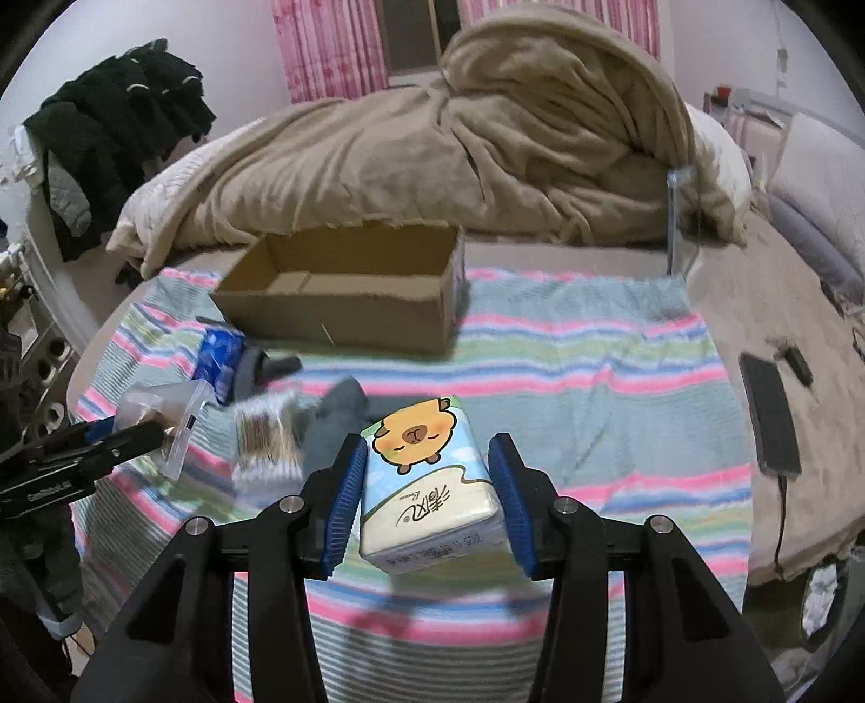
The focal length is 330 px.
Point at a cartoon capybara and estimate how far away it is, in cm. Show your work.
Position in the image: (416, 436)
Endpoints: (376, 451), (456, 421)
Apparent span = sqrt((456 - 376)**2 + (451 - 421)**2) = 85 px
Actual span ~ 3.2 cm
Depth = focal length * actual span / apparent span = 330 * 3.2 / 85 = 12.4 cm
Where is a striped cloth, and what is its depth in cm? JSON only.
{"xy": [568, 379], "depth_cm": 24.6}
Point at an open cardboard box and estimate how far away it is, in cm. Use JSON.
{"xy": [335, 314], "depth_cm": 27.3}
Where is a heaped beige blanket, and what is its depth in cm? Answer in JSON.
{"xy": [487, 152], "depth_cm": 41.3}
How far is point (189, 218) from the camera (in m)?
0.539
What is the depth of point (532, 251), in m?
0.458
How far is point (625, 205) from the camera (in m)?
0.405
